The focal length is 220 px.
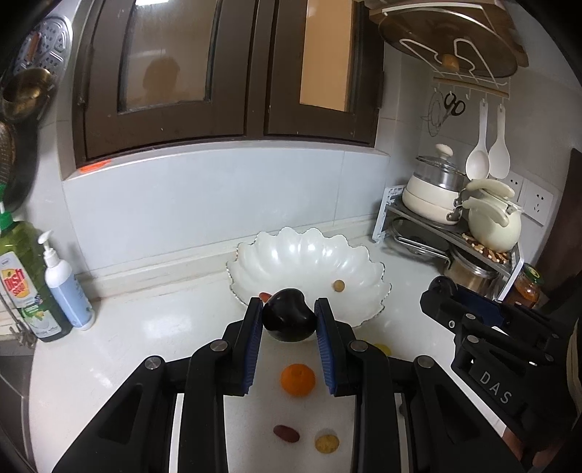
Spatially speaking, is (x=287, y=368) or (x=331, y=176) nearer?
(x=287, y=368)

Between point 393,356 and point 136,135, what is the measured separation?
59.9 cm

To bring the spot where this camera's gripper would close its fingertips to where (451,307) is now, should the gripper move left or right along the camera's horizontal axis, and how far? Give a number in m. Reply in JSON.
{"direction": "right", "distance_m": 0.104}

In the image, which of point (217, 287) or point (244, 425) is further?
point (217, 287)

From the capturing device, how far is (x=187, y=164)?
1.106 feet

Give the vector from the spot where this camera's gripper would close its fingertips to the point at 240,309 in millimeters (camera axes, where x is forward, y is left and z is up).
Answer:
(248, 85, -76)

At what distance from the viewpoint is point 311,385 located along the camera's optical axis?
244 mm

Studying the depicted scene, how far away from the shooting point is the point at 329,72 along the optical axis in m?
0.435

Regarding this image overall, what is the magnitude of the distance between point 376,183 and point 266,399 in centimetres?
58.7

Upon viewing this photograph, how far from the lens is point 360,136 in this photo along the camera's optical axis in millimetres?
565

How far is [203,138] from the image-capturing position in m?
0.385

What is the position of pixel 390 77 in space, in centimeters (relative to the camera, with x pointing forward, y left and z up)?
(46.3, -29.7, 49.3)

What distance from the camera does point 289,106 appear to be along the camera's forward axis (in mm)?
430

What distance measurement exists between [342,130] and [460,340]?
0.572 meters

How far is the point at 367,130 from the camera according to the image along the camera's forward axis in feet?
1.854

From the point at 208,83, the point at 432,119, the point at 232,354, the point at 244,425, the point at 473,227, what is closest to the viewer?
the point at 232,354

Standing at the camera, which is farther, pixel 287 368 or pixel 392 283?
pixel 392 283

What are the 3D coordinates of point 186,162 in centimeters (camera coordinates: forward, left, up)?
(33.4, 17.6, 14.4)

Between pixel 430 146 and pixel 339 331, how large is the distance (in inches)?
29.17

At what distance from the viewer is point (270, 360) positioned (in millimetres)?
297

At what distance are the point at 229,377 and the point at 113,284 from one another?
1.439ft

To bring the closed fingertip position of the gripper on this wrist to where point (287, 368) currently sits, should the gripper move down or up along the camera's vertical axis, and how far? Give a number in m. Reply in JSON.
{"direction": "down", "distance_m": 0.122}

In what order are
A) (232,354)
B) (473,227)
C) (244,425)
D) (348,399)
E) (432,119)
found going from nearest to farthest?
(232,354) → (244,425) → (348,399) → (473,227) → (432,119)

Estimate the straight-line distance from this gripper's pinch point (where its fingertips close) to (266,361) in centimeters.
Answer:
21.3

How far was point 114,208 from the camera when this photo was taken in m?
0.301

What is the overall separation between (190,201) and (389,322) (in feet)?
1.402

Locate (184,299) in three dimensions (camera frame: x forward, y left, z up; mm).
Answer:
(380, 196, -99)
